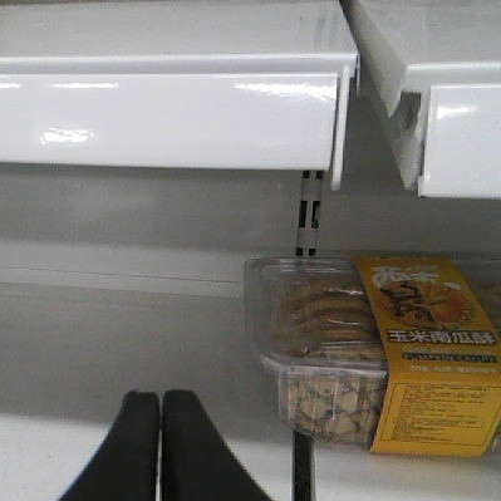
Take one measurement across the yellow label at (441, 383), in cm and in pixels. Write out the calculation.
Actual span ≈ 15.7 cm
Edge pixels: (431, 258), (447, 455)
Span in pixels = √((447 - 431)² + (455 - 258)²) = 198 px
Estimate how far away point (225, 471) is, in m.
0.087
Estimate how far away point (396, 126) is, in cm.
19.1
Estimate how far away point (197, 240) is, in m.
0.621
